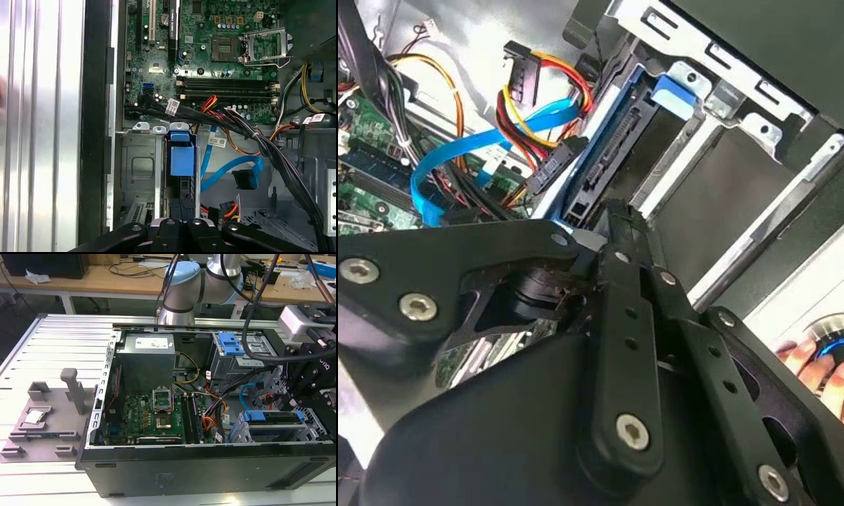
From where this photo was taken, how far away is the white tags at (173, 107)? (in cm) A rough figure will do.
Its depth is about 26 centimeters.

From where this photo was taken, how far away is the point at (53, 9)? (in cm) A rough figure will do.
Its depth is about 35 centimeters.

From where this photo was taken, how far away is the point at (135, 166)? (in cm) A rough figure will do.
Its depth is about 34 centimeters.

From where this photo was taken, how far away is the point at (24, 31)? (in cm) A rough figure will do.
Its depth is about 35 centimeters.

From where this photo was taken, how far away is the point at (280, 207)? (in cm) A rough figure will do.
Its depth is about 32 centimeters.

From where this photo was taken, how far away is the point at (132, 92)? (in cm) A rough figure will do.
Its depth is about 33 centimeters.

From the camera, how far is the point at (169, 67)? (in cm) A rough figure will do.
33 centimeters, roughly.

